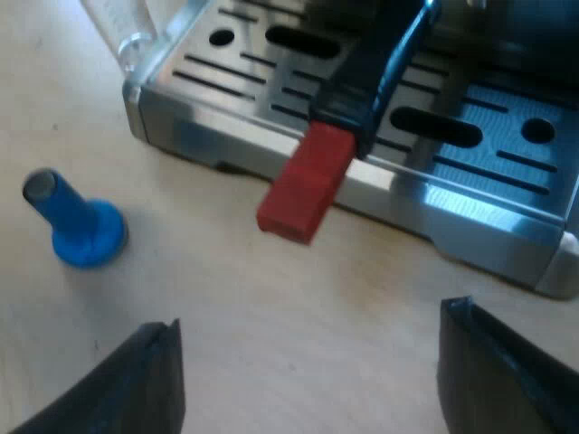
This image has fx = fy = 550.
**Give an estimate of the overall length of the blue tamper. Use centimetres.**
7.3 cm.

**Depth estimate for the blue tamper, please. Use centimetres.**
36.6 cm.

